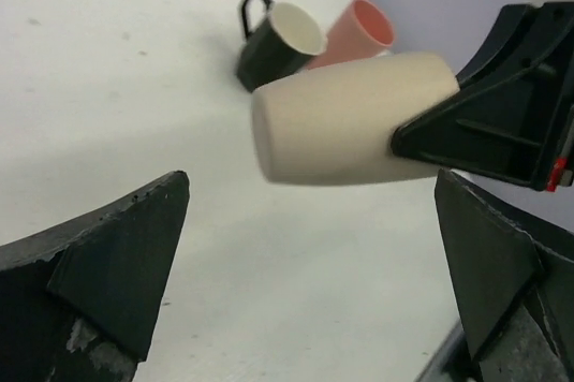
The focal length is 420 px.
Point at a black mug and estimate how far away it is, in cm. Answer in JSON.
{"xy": [268, 46], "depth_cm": 49.6}
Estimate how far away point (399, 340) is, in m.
0.51
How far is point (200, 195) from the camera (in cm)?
43.7
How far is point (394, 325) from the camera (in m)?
0.52
